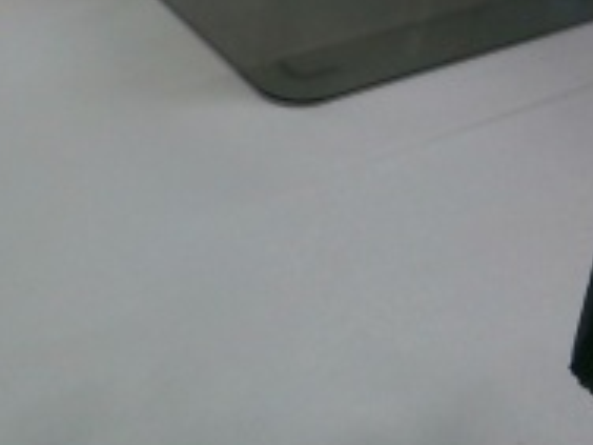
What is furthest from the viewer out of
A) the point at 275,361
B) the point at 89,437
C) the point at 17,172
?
the point at 17,172

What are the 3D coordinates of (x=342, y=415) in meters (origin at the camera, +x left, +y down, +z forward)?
(-0.011, 0.050, 0.181)

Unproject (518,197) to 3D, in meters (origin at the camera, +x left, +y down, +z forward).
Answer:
(-0.075, -0.009, 0.252)

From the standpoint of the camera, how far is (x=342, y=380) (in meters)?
0.19

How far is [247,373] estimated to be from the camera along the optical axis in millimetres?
187

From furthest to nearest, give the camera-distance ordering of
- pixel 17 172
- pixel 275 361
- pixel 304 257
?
pixel 17 172 > pixel 304 257 > pixel 275 361

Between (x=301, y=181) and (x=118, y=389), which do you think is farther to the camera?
(x=301, y=181)

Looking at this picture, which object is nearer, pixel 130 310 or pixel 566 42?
pixel 130 310

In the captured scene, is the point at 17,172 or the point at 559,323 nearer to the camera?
the point at 559,323

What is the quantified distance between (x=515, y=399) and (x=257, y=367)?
6.7 centimetres

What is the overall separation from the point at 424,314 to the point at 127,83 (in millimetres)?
164

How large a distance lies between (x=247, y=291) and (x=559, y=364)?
87 mm

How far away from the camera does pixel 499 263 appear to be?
0.745 ft

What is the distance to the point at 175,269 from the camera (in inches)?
8.40

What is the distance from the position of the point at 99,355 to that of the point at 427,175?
13.5cm

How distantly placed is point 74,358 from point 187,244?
0.181 feet

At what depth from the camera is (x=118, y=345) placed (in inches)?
7.48

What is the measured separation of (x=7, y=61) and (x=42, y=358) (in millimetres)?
177

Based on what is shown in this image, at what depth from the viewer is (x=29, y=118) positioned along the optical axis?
0.27m

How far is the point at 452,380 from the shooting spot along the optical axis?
0.19m

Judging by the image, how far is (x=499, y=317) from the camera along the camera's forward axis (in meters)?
0.21

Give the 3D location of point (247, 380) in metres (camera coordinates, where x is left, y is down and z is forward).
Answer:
(0.014, 0.043, 0.186)

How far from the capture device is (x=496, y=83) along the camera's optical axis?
30.8cm
